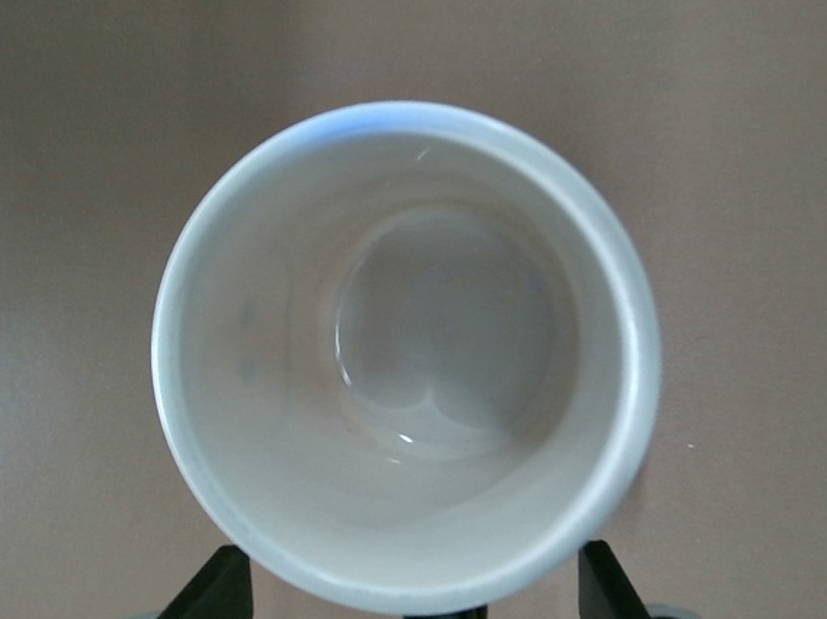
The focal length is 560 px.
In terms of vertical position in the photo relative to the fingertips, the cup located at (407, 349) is further up.
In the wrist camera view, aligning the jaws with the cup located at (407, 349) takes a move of 5 mm left and 56 mm up.
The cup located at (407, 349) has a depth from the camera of 190 mm.
